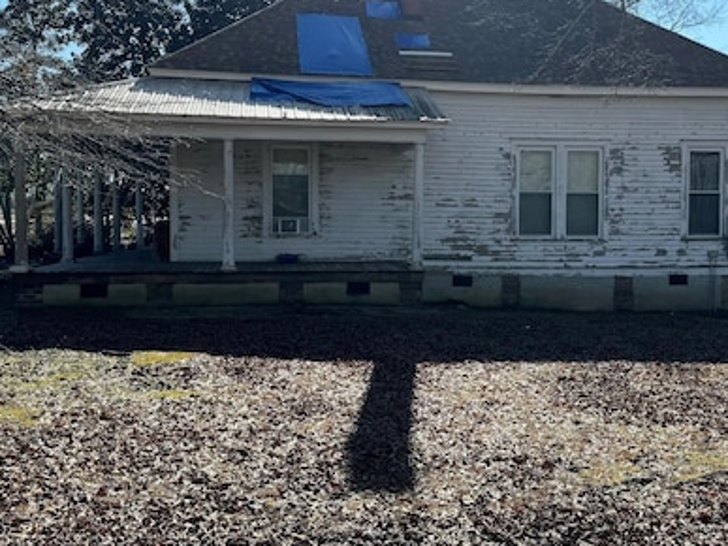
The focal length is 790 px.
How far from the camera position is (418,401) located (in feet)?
23.2

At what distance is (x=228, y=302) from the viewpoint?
1181 cm

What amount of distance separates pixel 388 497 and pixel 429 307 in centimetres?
813

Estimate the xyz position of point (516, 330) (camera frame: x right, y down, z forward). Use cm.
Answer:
(220, 82, 1131)

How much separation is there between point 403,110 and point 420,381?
5.63m

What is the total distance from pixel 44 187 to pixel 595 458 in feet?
67.9

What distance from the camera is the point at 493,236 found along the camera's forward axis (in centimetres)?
1372

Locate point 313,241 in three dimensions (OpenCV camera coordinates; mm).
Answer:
(-854, -533, 13318)

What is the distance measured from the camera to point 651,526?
14.1 ft

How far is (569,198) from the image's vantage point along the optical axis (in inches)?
549

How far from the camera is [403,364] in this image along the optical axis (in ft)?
28.7

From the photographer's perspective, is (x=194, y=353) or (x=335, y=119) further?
(x=335, y=119)

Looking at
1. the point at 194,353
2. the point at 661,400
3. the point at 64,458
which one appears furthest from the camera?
the point at 194,353

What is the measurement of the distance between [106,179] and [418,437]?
12.0m

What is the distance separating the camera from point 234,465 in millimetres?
5174

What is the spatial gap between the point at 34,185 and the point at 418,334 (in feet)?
53.3

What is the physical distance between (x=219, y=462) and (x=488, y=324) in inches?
273

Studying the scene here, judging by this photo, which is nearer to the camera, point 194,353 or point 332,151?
point 194,353

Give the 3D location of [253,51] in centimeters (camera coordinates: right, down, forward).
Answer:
(-193, -385, 1360)

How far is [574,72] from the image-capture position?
13464 mm

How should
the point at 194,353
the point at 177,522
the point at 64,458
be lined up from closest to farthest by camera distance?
the point at 177,522 → the point at 64,458 → the point at 194,353

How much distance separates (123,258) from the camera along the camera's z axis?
46.6 feet

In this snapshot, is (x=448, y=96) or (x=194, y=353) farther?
(x=448, y=96)
